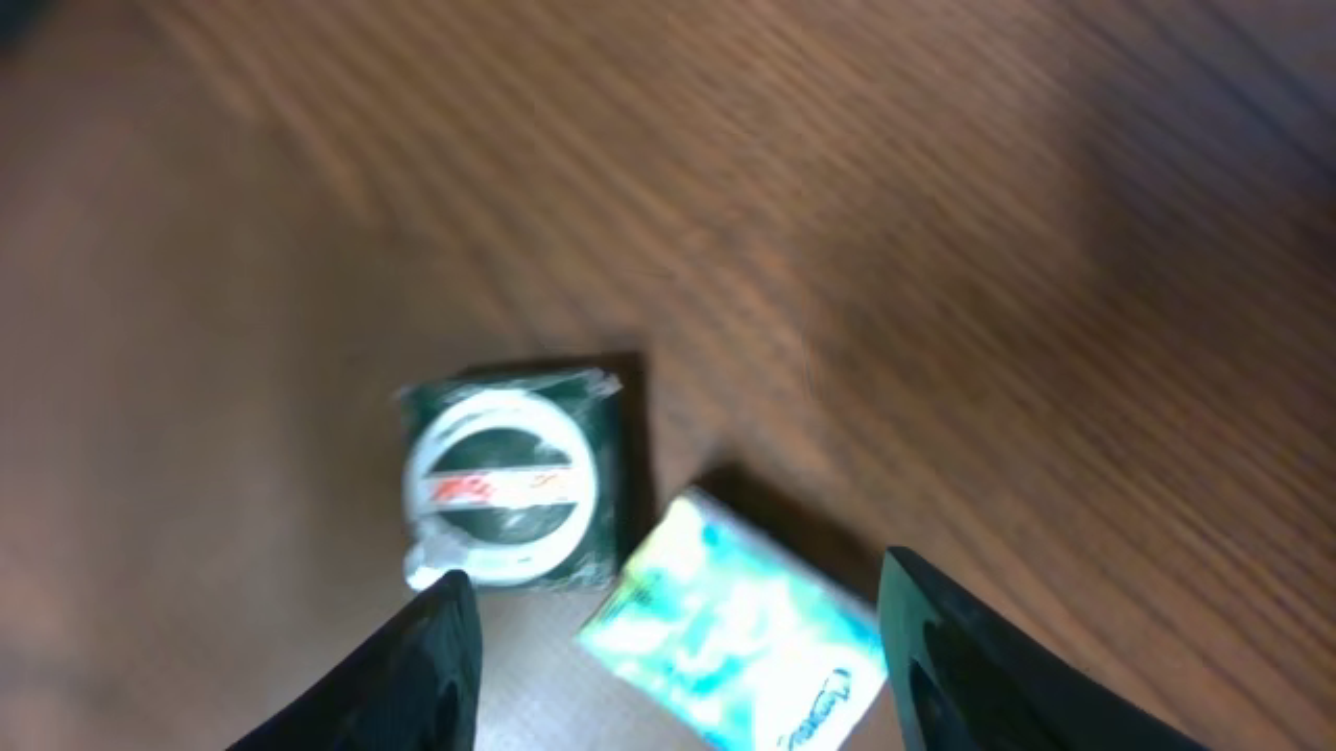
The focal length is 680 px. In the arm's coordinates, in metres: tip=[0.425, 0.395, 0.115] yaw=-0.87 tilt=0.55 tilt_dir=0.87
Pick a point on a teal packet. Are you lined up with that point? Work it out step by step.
Teal packet: pixel (725, 628)
Where the gripper would land: (697, 540)
Error right in the image: about 0.007 m
Error up in the image: about -0.023 m
Image right, in the arm's axes = (cos(yaw), sin(yaw)) = (cos(-0.87), sin(-0.87)) = (0.645, -0.764)
Image up, in the arm's axes = (-sin(yaw), cos(yaw)) = (0.764, 0.645)
Move = error right * image right + error up * image up = 0.007 * (0.645, -0.764) + (-0.023) * (0.764, 0.645) = (-0.013, -0.020) m
New position = tip + move = (0.425, 0.395) + (-0.013, -0.020) = (0.412, 0.375) m
Distance to move = sqrt((-0.013)^2 + (-0.020)^2) = 0.024 m
Lined up (within 0.02 m)? 0.024 >= 0.02, so no
